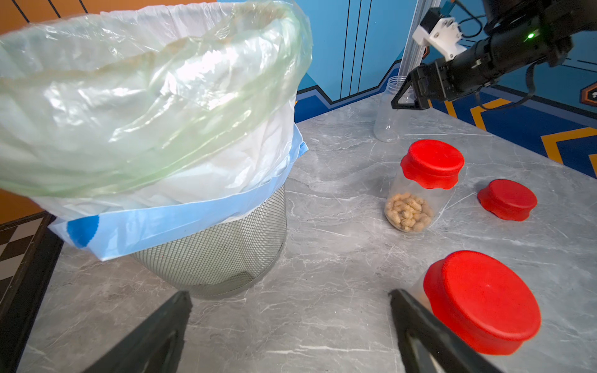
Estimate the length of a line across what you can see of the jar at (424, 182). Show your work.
Actual span ≈ 14.0 cm
Opposite edges: (403, 231), (442, 141)
Apparent span = √((442 − 403)² + (231 − 141)²) = 98 px
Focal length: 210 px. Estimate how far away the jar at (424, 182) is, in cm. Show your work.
Distance = focal length × actual span / apparent span = 210 × 14.0 / 98 = 30.0 cm
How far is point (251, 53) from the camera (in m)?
0.10
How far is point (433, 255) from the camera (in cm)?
32.1
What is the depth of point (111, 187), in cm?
10.8
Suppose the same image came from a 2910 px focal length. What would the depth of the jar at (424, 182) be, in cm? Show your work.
Distance = focal length × actual span / apparent span = 2910 × 14.0 / 98 = 415.7 cm
